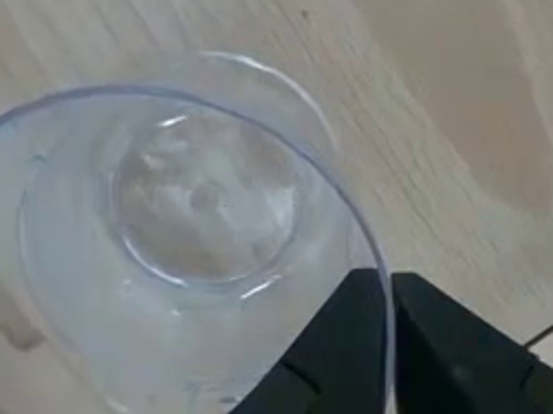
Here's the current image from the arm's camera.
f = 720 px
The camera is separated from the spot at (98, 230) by 18 cm.
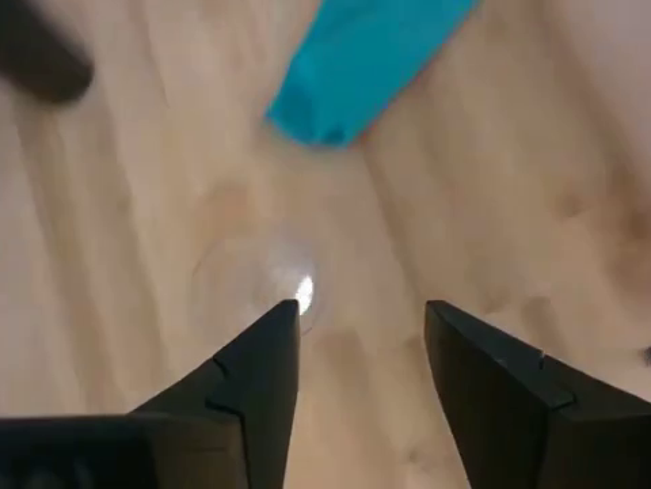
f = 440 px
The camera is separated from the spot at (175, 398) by 6 cm.
